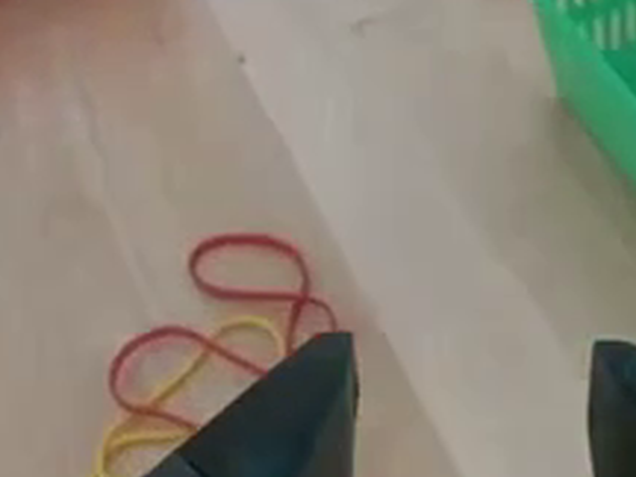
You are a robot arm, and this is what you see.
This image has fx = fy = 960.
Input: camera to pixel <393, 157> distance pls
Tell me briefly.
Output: It's 0.350 metres away.
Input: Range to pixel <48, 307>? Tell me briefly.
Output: That's 0.339 metres.
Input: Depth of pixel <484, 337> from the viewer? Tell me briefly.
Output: 0.299 metres or so.
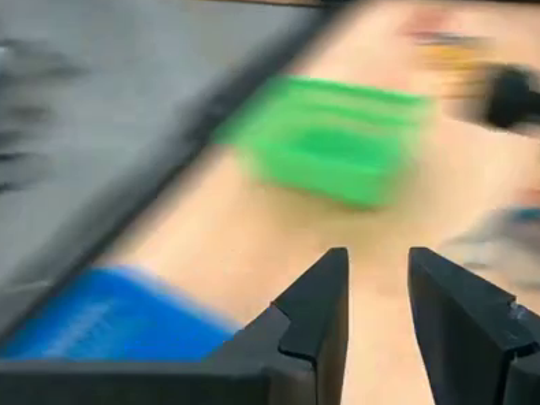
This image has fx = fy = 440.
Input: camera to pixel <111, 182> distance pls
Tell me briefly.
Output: It's 1.909 metres away.
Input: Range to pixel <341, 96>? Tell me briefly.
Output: That's 0.431 metres.
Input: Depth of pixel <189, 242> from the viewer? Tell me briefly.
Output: 0.404 metres or so.
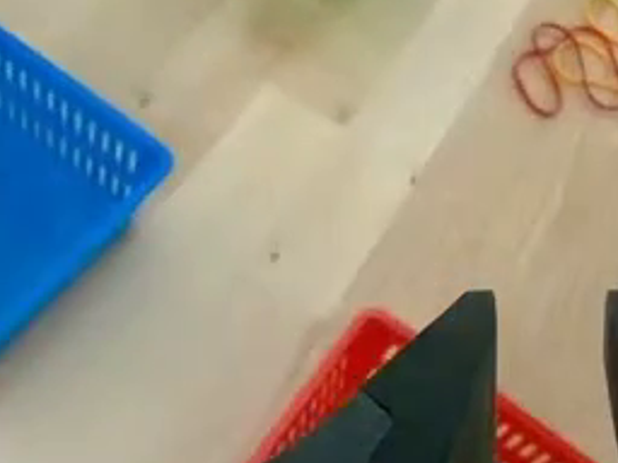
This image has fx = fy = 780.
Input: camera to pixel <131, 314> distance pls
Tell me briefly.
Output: It's 0.361 metres away.
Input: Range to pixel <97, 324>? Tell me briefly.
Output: That's 0.357 metres.
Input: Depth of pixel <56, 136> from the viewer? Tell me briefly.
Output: 0.368 metres or so.
